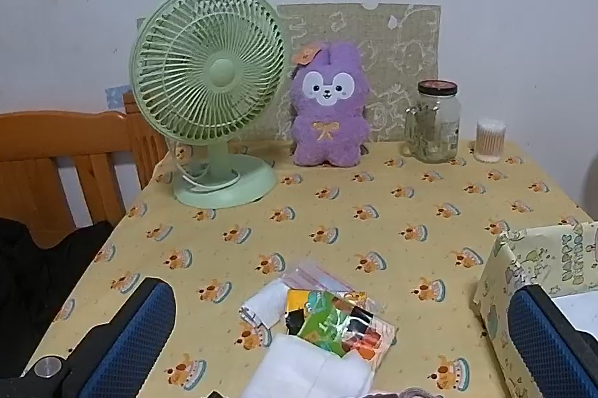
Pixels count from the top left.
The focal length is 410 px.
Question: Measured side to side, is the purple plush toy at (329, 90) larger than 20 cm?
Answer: Nope

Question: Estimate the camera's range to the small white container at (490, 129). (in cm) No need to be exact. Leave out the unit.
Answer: 71

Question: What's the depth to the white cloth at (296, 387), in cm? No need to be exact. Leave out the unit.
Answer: 28

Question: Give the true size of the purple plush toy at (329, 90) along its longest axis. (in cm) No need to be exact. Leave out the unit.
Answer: 22

